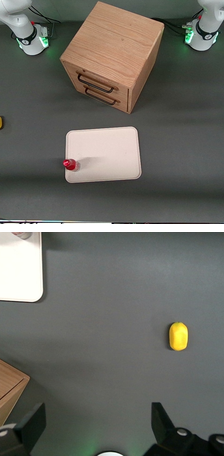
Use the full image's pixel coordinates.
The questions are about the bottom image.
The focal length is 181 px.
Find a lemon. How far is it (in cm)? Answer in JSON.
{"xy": [179, 336], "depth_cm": 48.7}
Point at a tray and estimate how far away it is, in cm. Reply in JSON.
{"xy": [12, 274], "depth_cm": 49.4}
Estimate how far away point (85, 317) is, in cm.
52.3
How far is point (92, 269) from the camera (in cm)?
48.9
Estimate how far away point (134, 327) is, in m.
0.528
